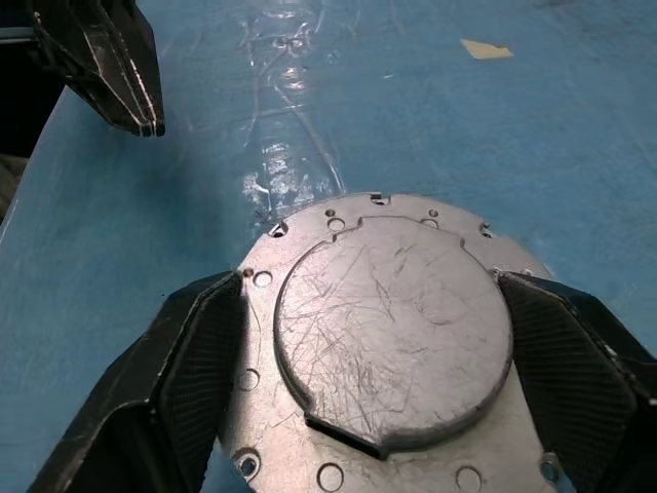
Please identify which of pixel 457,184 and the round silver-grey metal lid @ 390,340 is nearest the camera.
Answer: Depth-wise, of pixel 457,184 and the round silver-grey metal lid @ 390,340, the nearer is the round silver-grey metal lid @ 390,340.
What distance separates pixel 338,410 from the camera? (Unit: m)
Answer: The estimated depth of pixel 338,410 from the camera is 0.07 metres.
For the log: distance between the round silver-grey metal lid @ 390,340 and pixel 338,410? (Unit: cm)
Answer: Taking depth into account, the round silver-grey metal lid @ 390,340 and pixel 338,410 are 2 centimetres apart.
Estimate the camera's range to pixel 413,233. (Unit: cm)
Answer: The range from the camera to pixel 413,233 is 10 centimetres.
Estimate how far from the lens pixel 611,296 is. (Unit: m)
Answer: Measured from the camera, pixel 611,296 is 0.15 metres away.
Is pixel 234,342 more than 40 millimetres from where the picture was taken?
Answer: Yes.
